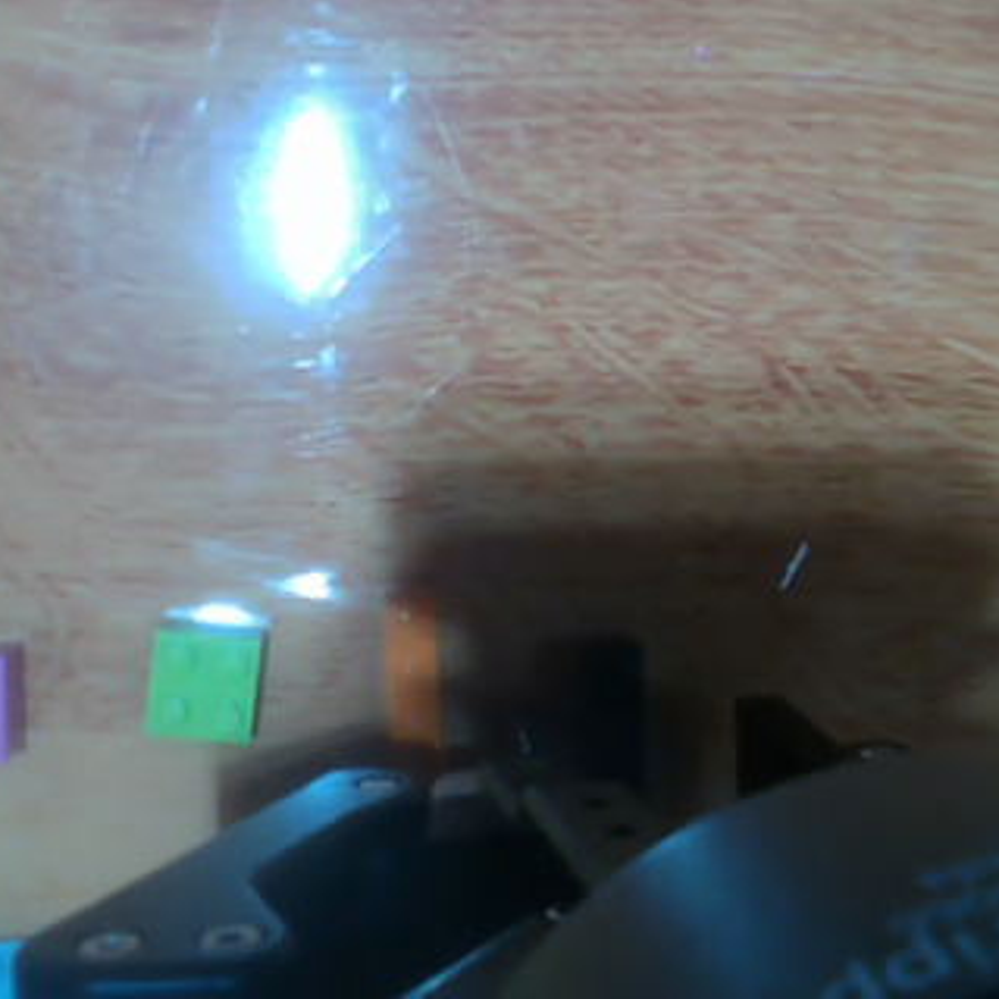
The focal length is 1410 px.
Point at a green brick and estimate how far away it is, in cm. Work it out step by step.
Location: (198, 687)
Endpoints: (152, 678), (258, 688)
Span in the image = sqrt((258 - 152)**2 + (688 - 678)**2) = 106 px
Actual span ~ 1.6 cm
Depth = focal length * actual span / span in the image = 1410 * 1.6 / 106 = 21.3 cm
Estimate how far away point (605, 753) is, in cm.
22.6
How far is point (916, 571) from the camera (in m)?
0.23
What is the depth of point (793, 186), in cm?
22.2
